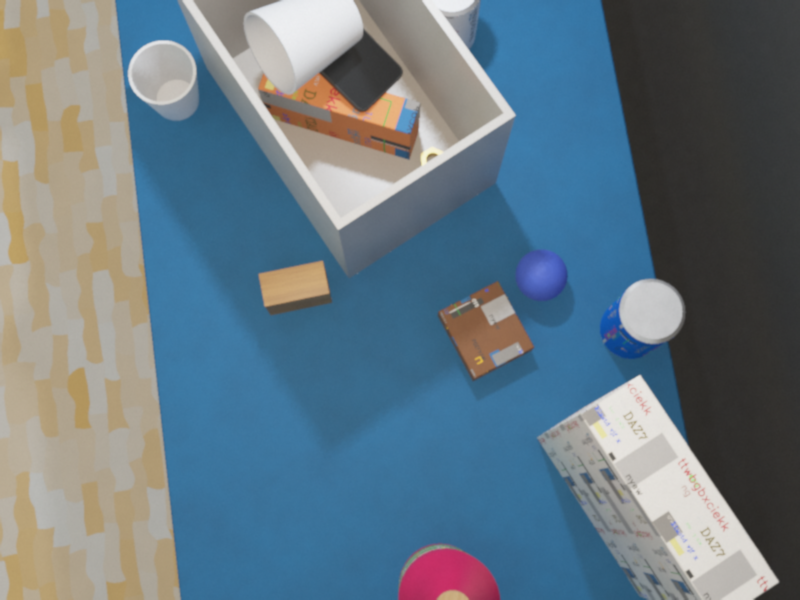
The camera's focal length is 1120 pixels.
Need depth of the ball @ (541,275) from the camera.
(a) 60.2 cm
(b) 119.4 cm
(c) 84.8 cm

b

Need depth of the block @ (295,288) from the camera.
(a) 200.6 cm
(b) 119.3 cm

b

Need depth of point (360,0) from the camera.
(a) 130.3 cm
(b) 241.3 cm

a

